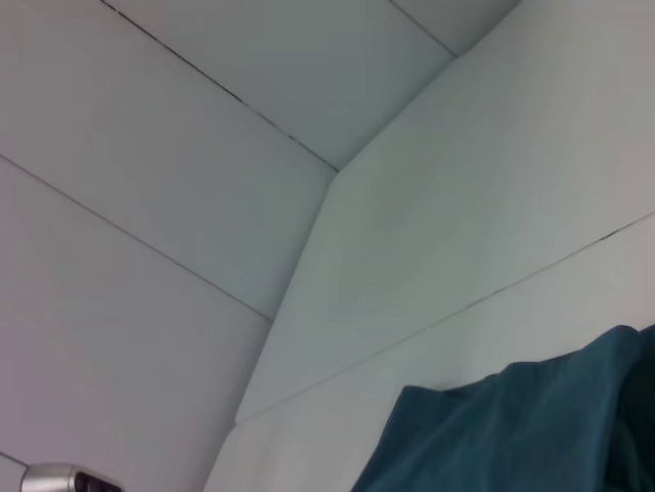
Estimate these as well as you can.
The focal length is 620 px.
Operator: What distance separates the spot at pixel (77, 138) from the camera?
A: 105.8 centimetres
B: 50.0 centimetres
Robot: A
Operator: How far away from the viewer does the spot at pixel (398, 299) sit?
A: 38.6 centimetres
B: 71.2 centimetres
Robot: B
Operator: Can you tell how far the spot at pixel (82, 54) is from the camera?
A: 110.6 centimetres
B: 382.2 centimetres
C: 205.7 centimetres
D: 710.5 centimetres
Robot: A
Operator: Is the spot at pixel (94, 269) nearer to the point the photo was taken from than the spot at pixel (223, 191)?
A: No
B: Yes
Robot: B
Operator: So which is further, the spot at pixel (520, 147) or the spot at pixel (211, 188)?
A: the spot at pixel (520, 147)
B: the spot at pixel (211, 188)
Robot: B
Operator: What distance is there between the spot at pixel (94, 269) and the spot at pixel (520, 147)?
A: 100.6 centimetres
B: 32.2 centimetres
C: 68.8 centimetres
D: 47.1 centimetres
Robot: C
